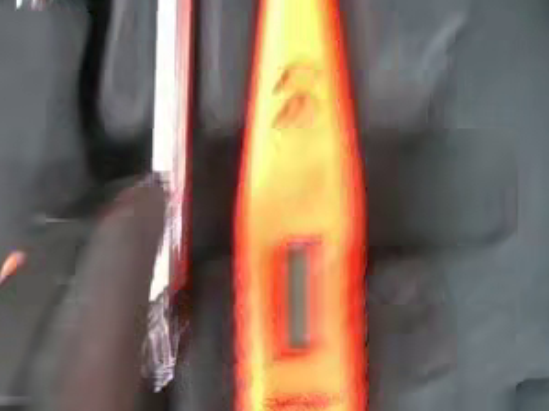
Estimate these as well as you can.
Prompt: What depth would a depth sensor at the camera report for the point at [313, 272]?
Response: 108 mm

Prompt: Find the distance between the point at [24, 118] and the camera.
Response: 108 mm

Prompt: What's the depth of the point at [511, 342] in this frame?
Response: 133 mm

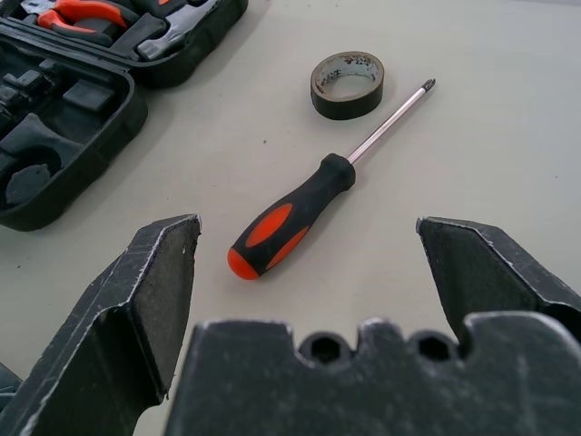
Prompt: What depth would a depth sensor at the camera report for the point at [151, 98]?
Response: 302 mm

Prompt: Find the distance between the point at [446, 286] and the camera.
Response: 88 mm

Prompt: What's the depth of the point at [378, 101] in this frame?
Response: 251 mm

